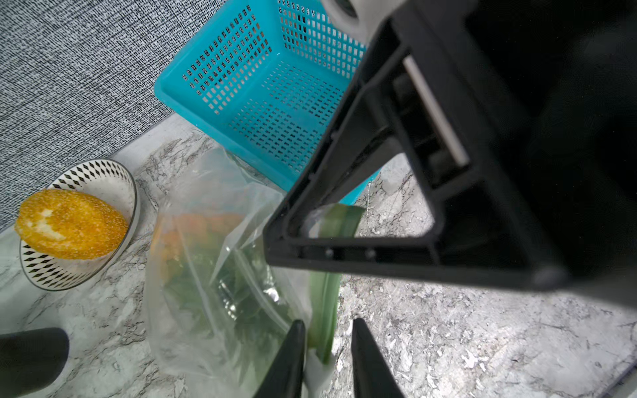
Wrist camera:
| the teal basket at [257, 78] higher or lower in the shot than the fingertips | higher |
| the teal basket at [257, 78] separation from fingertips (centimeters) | 44 |
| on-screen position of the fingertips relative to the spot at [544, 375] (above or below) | above |
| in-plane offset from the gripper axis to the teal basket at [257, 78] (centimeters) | 13 to the left, 10 up |
